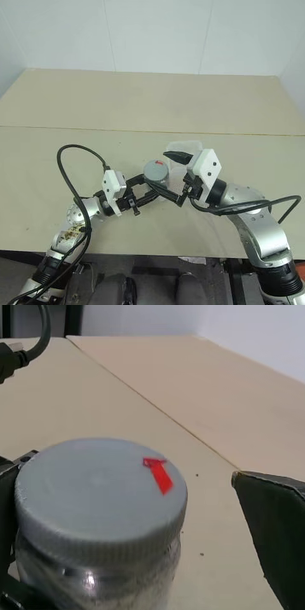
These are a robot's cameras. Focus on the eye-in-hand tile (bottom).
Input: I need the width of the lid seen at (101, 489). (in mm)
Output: 44
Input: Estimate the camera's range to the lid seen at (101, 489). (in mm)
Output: 86
